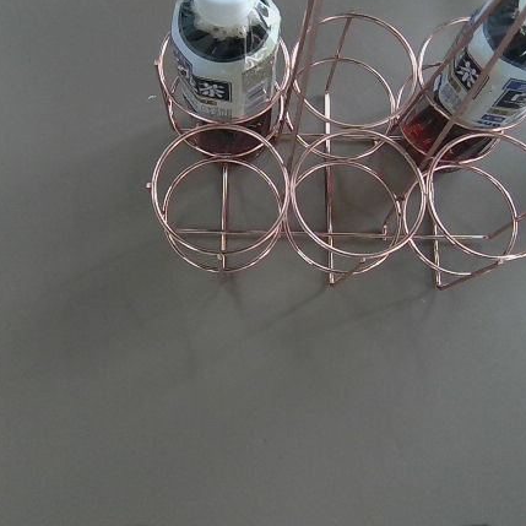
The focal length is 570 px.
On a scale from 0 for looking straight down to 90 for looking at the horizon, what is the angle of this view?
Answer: 12°
